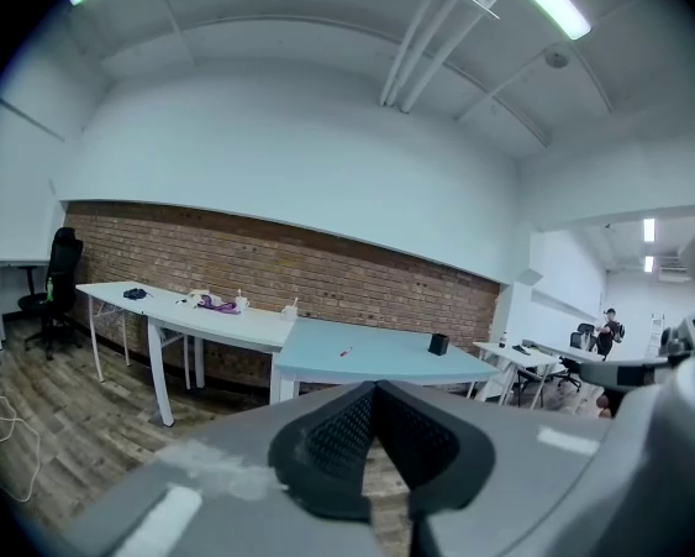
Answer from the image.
<question>Which one is closer to the lens, the spot at (x=478, y=258) or the marker located at (x=345, y=352), in this image?</question>
<answer>marker located at (x=345, y=352)</answer>
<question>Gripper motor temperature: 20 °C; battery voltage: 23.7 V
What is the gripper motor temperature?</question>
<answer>The gripper motor temperature is 20 °C.</answer>
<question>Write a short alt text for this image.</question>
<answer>A gripper's view of tables lined up along a brick and white wall in a bright room.</answer>
<question>I want to know how far the point located at (x=440, y=343) is from the camera. [centimetres] Digits only.</question>
<answer>98</answer>
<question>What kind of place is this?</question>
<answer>An office or workshop room</answer>
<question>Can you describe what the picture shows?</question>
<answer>A wide-angle view past dark gripper fingers shows white and light blue tables with a few small items on them, a black office chair on the left, and a person in the background on the right.</answer>
<question>need distance the point located at (x=440, y=343) to the marker located at (x=345, y=352)
[centimetres] Digits only.</question>
<answer>57</answer>
